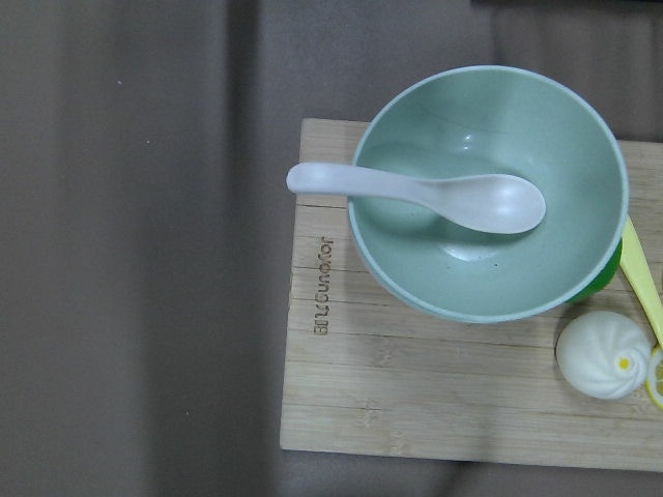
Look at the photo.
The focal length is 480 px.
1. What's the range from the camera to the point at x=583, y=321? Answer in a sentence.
That's 32.4cm.
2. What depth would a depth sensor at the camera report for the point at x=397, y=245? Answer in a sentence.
It's 27.1cm away.
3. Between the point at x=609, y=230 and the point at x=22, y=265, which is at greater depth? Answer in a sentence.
My answer is the point at x=22, y=265.
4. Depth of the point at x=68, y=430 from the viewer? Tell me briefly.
35.5cm.
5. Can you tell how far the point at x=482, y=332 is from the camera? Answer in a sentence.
The point at x=482, y=332 sits about 34.0cm away.
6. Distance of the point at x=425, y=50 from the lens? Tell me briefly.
Around 35.9cm.
